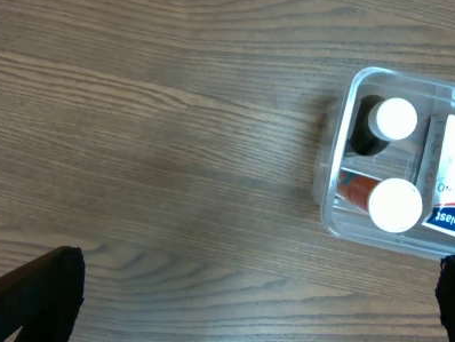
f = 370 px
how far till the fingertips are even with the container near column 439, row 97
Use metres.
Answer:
0.221 metres more.
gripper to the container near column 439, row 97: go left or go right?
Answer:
Right, no doubt.
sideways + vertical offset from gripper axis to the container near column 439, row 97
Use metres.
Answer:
It's 0.150 metres right and 0.034 metres down.
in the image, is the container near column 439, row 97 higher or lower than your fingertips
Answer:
The container near column 439, row 97 is higher in the image.
